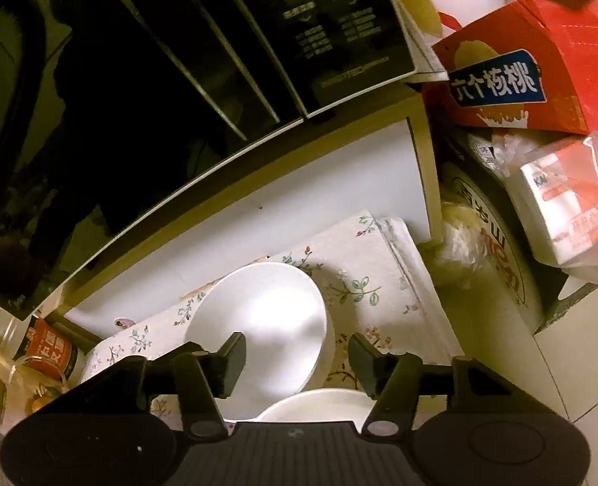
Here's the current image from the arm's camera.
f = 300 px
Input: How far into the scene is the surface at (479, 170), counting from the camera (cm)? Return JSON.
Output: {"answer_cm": 36.6}
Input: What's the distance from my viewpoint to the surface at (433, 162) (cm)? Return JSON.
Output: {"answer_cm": 26.2}
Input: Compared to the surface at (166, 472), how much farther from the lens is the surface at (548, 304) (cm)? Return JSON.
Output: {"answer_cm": 26.5}
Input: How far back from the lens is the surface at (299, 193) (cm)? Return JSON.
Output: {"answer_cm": 26.2}
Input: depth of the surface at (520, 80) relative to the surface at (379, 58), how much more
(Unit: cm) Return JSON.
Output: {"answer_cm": 7.0}
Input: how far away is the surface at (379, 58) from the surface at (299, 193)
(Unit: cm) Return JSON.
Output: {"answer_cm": 14.0}
